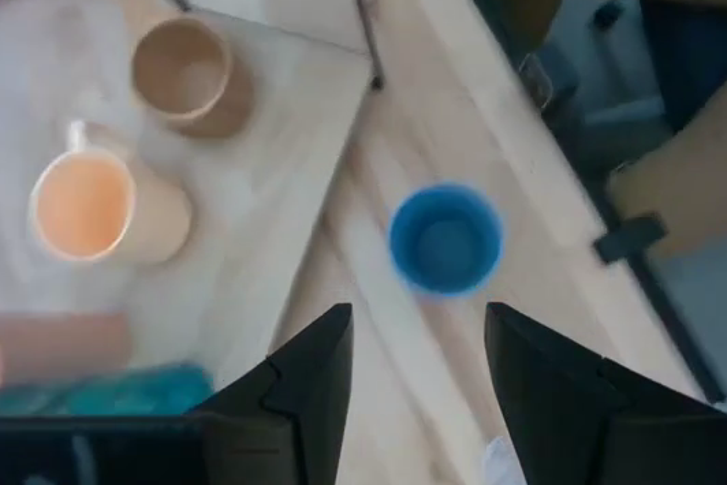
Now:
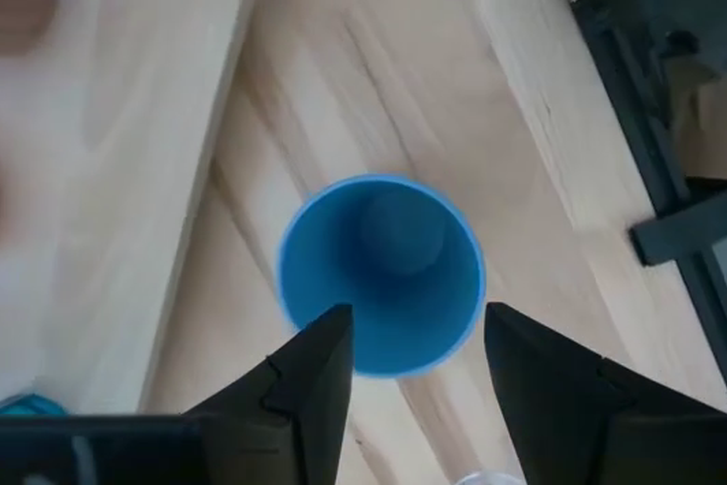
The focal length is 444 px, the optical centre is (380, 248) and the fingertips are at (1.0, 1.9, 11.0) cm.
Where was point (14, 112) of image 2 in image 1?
[214, 173]
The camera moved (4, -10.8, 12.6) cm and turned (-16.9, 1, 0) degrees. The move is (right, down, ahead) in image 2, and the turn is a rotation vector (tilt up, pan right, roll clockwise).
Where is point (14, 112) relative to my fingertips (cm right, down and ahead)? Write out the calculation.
In image 1: (214, 173)
Lens distortion: small
Without the rotation = (214, 173) rotated by (16.9, -1, 0) degrees = (188, 26)
Disparity in x = 188 − 14 = 174 px
Pixels from centre = 188 − 380 = -192 px
Depth = (focal length × move right − pixels from centre × move ahead) ÷ disparity = (444 × 4 − (-192) × 12.6) ÷ 174 = (1776 − (-2419.2)) ÷ 174 = 4195.2 ÷ 174 = 24.1 cm
Right of the camera ≈ -20.2 cm
Down from the camera ≈ -7.5 cm
Offset = (right, down, depth) − fingertips = (-20.2, -7.5, 24.1) − (1.0, 1.9, 11.0) = (-21.2, -9.4, 13.1) cm
If I closed now, would that point be between the fingertips? no
